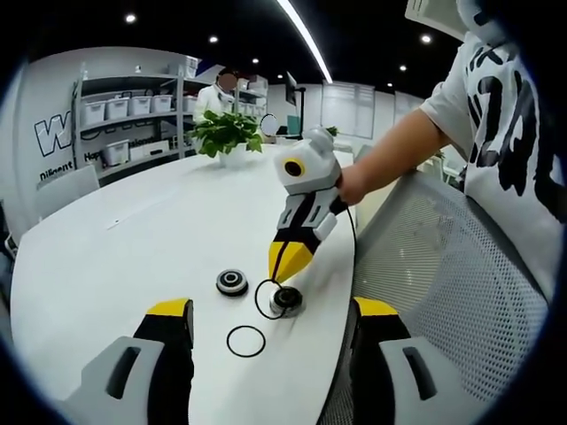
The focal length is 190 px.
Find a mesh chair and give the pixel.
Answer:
[443,265]

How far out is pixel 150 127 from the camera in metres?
2.105

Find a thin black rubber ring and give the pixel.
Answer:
(263, 299)

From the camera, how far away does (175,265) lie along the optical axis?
0.916 feet

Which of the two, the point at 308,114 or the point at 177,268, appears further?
the point at 308,114

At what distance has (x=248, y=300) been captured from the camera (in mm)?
232

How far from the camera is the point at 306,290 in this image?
0.827 feet

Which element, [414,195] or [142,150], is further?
[142,150]

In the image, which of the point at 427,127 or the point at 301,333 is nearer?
the point at 301,333

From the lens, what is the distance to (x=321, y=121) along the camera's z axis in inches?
198.28

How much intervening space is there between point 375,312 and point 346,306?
16.3 centimetres

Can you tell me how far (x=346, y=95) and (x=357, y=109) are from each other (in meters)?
0.545

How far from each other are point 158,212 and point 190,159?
87.8 cm

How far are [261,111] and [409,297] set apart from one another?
191.66 inches

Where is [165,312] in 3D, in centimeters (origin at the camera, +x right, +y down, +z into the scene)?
(-6.1, 5.2, 7.7)

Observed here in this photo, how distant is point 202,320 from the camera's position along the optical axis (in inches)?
7.66

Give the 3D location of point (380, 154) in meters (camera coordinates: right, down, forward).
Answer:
(0.172, -0.105, 0.277)

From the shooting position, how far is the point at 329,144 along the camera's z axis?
21.9 centimetres

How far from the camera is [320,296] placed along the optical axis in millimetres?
243
